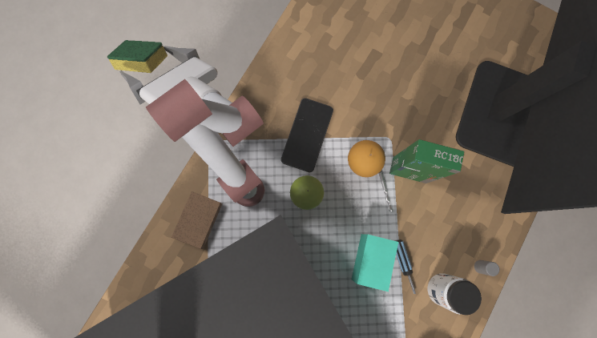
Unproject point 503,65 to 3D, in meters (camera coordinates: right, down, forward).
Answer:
(0.483, -0.244, 0.911)

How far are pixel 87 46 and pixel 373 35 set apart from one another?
1191 mm

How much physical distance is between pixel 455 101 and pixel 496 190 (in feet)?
0.724

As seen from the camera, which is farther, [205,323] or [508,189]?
[508,189]

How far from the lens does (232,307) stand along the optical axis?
62.1 cm

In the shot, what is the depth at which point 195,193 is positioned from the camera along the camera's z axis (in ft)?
2.676

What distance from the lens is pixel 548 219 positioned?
1.488m

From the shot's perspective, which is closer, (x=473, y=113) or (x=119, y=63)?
(x=119, y=63)

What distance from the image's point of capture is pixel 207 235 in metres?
0.807

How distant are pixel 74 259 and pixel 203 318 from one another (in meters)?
1.034

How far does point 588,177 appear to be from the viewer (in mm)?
530

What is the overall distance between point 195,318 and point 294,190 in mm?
302

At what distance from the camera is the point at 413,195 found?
2.810 feet

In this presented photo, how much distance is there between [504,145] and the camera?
0.870 metres

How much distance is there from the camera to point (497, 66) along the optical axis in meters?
0.899

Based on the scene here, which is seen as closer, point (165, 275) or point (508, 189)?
point (508, 189)

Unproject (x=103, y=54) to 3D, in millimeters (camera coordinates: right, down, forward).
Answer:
(-759, -445, 1539)
